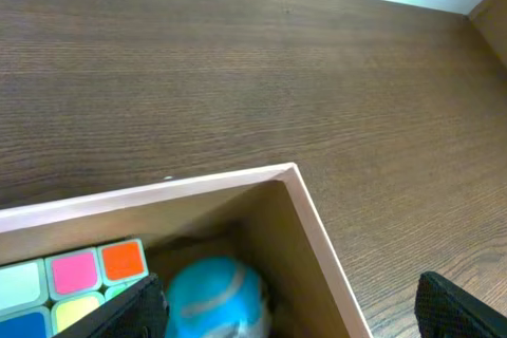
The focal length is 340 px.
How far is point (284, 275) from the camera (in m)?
0.197
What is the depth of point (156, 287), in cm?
9.1
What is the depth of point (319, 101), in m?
0.367
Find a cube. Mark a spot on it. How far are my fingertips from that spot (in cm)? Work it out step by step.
Where the fingertips would meet: at (291, 292), depth ≈ 9.5 cm
Cube: at (15, 282), depth ≈ 13.3 cm
Ahead = object depth - fingertip depth = 13.3 - 9.5 = 3.8 cm
Right of the fingertips ≈ -10.8 cm
Down from the fingertips ≈ 1.0 cm
Straight-line distance = √(ahead² + right² + down²) = √(3.8² + (-10.8)² + 1.0²) = 11.5 cm
